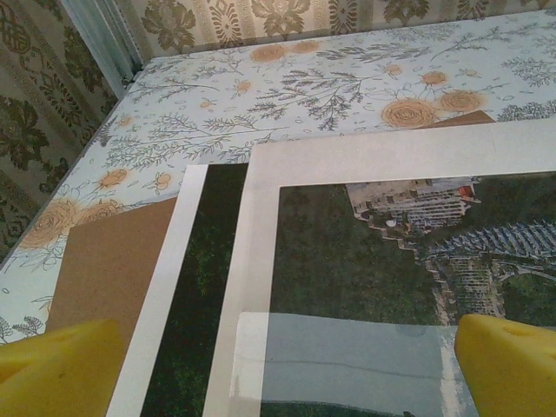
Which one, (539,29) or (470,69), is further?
(539,29)

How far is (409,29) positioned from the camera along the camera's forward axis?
1.143ft

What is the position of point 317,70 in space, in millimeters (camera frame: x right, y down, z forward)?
(35, -132, 323)

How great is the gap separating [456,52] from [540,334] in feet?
0.996

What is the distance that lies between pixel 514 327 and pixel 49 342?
10.9cm

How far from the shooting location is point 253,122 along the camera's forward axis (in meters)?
0.283

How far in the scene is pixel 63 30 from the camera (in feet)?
1.219

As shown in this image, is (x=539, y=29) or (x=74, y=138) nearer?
(x=539, y=29)

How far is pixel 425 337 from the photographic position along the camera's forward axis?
0.493ft

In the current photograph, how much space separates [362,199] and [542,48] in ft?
0.763

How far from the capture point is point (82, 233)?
228 millimetres

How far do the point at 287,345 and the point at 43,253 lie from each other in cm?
17.8

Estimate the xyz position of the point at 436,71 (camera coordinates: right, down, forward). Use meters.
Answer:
(0.134, -0.118, 0.289)

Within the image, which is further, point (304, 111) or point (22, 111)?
point (22, 111)

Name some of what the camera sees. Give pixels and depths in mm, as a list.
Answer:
- brown board [103,269]: 205 mm

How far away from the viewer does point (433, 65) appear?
29.6 centimetres

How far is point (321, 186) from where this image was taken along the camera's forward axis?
8.66 inches

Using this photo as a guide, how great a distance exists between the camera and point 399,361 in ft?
0.480
